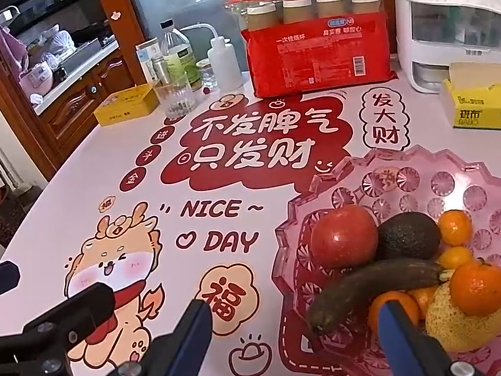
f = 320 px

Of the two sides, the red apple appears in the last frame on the right.
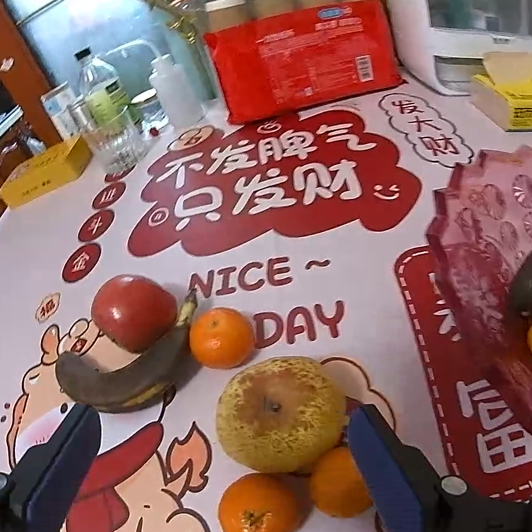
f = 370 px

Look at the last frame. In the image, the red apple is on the left.
